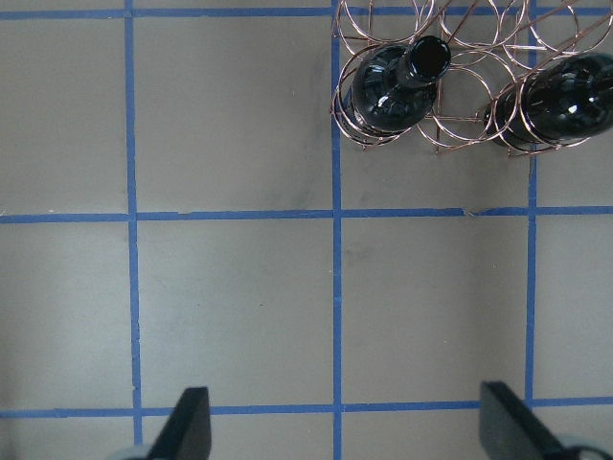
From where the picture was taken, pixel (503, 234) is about 53.8 centimetres away.
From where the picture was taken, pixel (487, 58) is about 52.6 centimetres away.
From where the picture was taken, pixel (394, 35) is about 52.4 centimetres away.
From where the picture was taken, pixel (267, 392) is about 54.2 centimetres away.
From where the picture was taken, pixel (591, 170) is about 53.6 centimetres away.
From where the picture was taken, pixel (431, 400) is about 54.6 centimetres away.
